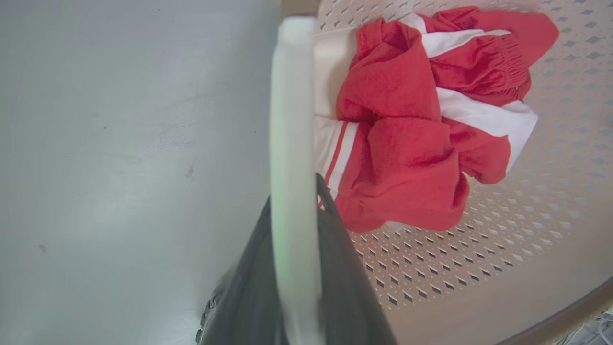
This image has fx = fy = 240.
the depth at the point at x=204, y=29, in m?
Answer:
0.202 metres
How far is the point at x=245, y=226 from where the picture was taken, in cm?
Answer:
28.5 centimetres
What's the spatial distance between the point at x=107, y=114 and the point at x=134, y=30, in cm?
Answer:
7.8 centimetres
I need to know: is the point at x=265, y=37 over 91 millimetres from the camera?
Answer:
Yes
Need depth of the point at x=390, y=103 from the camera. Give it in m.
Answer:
0.190 metres
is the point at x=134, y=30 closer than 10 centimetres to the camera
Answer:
No
